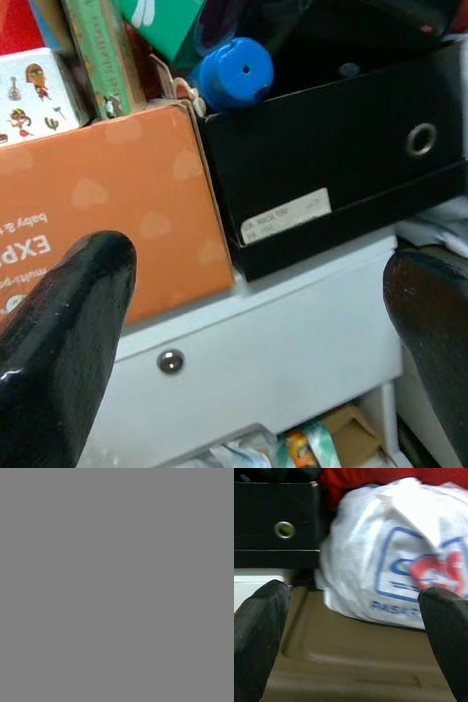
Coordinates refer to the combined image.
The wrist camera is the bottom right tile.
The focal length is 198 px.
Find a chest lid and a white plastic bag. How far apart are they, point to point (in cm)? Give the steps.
Chest lid: pixel (354, 657), depth ≈ 25.1 cm
White plastic bag: pixel (412, 561), depth ≈ 26.0 cm
Difference in the image plane ≈ 14.6 cm
Depth difference = 26.0 − 25.1 = 0.9 cm
Distance = √(difference in the image plane² + depth difference²) = √(14.6² + 0.9²) = 14.6 cm
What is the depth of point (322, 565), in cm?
33.1
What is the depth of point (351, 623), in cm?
31.6
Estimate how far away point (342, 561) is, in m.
0.289
